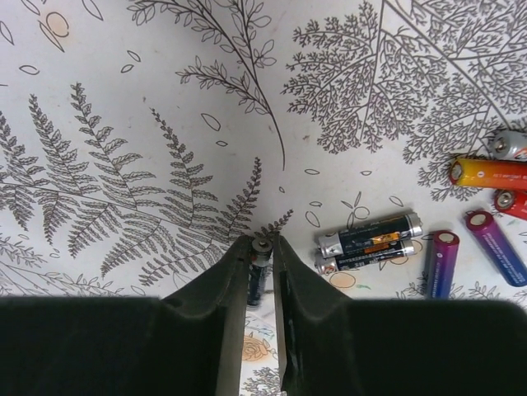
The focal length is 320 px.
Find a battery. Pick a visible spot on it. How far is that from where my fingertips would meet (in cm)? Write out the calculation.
Where the fingertips would meet: at (260, 243), depth ≈ 14.9 cm
Battery: at (401, 227), depth ≈ 13.3 cm
Forward = object depth − fingertip depth = 13.3 − 14.9 = -1.6 cm
Right of the fingertips ≈ 5.8 cm
Down from the fingertips ≈ -0.9 cm
Straight-line distance = √(forward² + right² + down²) = √((-1.6)² + 5.8² + (-0.9)²) = 6.1 cm
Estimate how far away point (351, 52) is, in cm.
10.5
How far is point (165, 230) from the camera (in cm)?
15.2
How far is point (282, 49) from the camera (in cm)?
10.6
